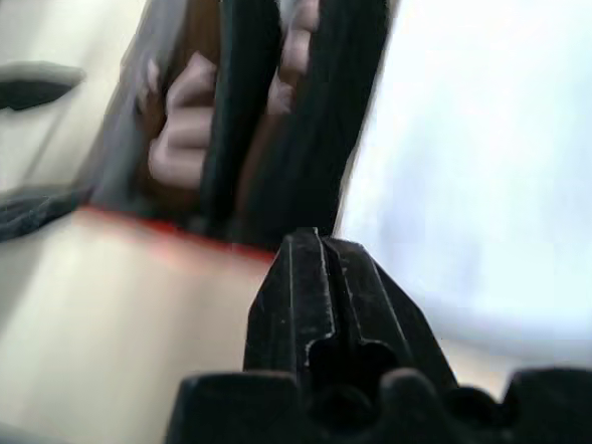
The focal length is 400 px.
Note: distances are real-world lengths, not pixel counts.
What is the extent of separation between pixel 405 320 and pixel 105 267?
9.86 inches

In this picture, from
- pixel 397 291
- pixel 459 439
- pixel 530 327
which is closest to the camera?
pixel 459 439

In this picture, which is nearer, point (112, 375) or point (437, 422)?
point (437, 422)

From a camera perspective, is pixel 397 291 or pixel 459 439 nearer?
pixel 459 439

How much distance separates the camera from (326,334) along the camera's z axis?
0.062 meters

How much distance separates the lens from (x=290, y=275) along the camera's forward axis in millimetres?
74

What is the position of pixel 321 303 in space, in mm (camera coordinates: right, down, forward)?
(4, 14, 67)

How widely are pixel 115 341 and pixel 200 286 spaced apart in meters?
0.069

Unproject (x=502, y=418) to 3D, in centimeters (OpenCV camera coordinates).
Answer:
(2.8, 2.7, 5.4)

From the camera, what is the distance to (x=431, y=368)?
0.063m

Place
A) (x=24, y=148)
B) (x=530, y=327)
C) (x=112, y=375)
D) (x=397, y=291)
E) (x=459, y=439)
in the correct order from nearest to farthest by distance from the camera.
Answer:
1. (x=459, y=439)
2. (x=397, y=291)
3. (x=530, y=327)
4. (x=112, y=375)
5. (x=24, y=148)

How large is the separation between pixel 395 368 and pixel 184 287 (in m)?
0.202

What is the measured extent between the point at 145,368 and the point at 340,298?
0.210 meters

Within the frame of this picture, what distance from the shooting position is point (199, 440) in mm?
47

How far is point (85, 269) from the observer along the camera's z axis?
10.73 inches

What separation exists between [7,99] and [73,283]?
127 mm

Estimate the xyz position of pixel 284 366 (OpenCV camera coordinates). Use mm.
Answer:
(-2, 23, 62)

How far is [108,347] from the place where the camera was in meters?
0.252

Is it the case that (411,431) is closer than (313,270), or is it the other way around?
(411,431)

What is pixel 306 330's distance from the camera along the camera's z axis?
6.3 cm

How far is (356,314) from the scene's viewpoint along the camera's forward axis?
0.066 metres

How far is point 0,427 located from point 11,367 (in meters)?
0.038

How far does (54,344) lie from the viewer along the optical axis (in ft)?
0.869
